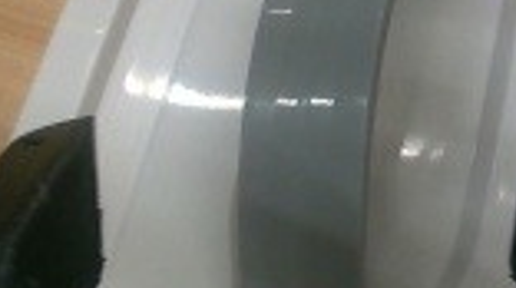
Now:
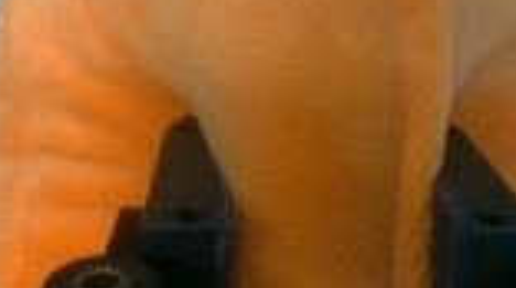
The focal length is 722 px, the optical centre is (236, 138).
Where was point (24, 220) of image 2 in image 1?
out of view
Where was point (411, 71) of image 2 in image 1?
out of view
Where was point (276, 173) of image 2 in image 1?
out of view
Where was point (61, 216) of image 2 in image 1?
out of view
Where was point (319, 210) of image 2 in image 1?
out of view
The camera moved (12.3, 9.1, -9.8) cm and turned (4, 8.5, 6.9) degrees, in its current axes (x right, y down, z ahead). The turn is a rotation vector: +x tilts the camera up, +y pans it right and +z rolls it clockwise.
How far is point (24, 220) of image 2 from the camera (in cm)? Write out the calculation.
Same point in image 1: out of view, so can't triangulate
Depth by eye ≈ 11.0 cm
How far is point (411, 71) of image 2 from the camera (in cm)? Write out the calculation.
Same point in image 1: out of view, so can't triangulate
Depth by eye ≈ 8.3 cm
